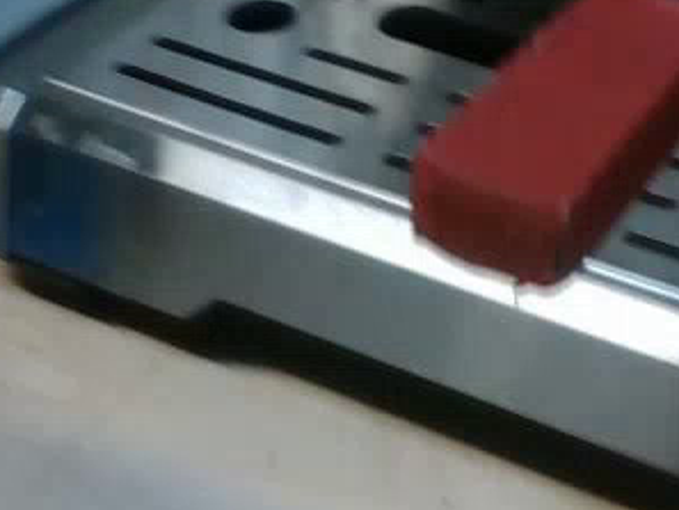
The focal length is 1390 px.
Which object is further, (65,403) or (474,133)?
(65,403)

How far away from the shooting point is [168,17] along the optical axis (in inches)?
15.10

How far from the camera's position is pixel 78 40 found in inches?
14.97

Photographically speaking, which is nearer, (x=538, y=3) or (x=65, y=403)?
(x=65, y=403)

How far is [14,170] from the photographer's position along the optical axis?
1.166 feet

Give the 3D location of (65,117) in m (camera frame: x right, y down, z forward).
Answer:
(-0.067, -0.033, 0.349)

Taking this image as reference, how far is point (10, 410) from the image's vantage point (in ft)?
1.136

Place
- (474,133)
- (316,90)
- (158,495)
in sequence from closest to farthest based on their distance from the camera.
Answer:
(474,133) → (158,495) → (316,90)

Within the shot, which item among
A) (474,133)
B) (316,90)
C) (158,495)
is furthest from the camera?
(316,90)

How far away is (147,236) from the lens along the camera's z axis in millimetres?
342

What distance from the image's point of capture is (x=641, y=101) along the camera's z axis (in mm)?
172

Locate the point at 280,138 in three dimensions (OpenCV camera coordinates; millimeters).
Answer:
(-14, -28, 336)

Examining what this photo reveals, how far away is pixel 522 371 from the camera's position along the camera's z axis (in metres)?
0.302

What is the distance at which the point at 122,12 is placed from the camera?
393mm

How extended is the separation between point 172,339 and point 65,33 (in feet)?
0.296

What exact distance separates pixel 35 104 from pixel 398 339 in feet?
0.365

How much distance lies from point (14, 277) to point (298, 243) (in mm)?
105

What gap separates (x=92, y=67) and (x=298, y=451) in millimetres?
113

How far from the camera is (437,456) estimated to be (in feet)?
1.082

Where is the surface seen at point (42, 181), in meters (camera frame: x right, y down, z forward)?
(-0.073, -0.018, 0.353)

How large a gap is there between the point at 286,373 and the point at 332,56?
8.3cm

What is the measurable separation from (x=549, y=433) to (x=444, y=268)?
0.044m
